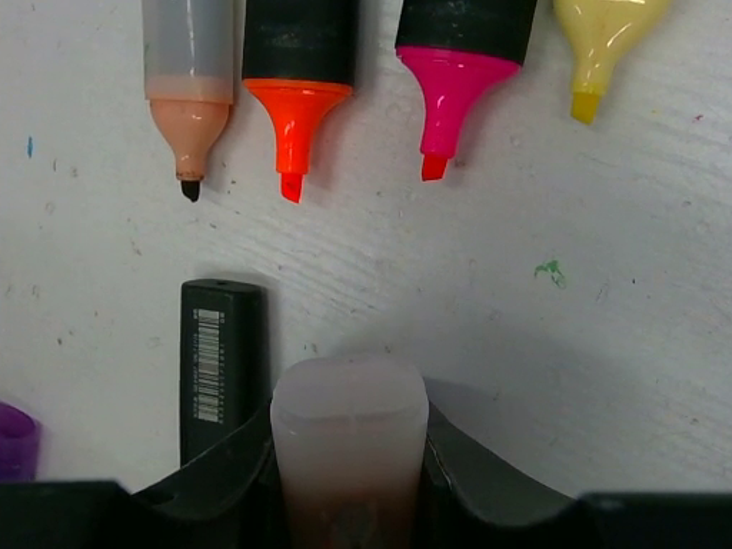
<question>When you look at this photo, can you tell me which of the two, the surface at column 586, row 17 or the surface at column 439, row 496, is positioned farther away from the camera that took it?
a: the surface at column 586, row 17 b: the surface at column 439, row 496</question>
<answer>a</answer>
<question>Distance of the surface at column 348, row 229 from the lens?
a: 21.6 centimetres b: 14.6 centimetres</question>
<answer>b</answer>
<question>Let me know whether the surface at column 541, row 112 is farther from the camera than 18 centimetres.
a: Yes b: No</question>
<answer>b</answer>
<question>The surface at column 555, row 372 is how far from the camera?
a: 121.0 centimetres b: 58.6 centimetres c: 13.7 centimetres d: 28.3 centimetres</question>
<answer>c</answer>
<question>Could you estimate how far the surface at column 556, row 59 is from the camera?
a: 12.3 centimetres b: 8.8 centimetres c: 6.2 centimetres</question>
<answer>a</answer>
